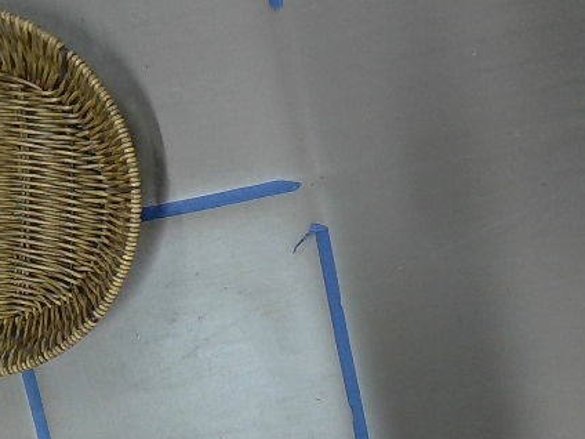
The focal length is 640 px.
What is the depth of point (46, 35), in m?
0.413
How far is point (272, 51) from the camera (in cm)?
44.3
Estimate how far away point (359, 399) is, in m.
0.477
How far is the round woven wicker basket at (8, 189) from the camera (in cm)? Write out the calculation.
True size ≈ 23.9 cm
Edges: (8, 13), (8, 373)
Size in pixels = 373 - 13 = 360 px
Depth = focal length · true size / size in pixels = 640 · 23.9 / 360 = 42.5 cm
